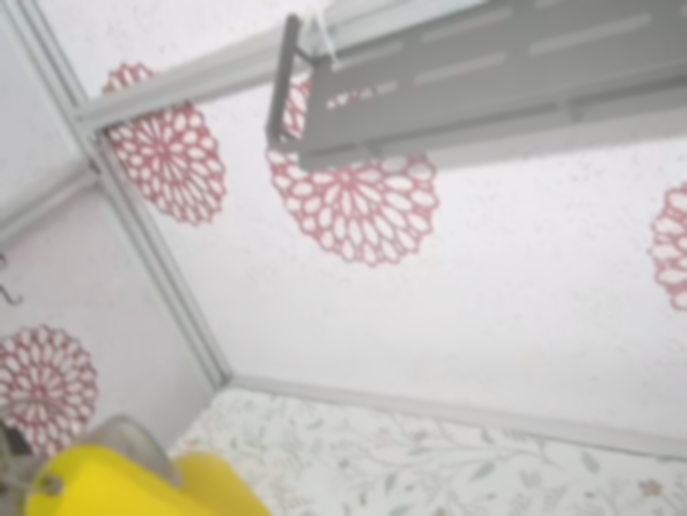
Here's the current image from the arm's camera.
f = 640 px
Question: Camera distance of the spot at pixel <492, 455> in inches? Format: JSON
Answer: {"result_in": 26.0}

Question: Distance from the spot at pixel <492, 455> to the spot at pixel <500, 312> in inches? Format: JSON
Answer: {"result_in": 5.4}

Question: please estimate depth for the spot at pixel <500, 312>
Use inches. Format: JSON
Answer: {"result_in": 26.3}

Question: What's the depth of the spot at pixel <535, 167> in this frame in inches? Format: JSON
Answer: {"result_in": 22.4}

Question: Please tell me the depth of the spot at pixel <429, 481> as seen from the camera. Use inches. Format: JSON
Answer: {"result_in": 26.0}

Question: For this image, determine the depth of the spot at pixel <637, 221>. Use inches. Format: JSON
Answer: {"result_in": 21.5}

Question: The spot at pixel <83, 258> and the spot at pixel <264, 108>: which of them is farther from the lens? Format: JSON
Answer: {"result": "spot at pixel <83, 258>"}

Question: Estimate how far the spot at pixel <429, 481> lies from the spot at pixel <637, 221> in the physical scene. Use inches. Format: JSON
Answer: {"result_in": 12.2}

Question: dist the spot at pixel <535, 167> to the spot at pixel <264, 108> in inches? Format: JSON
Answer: {"result_in": 11.3}

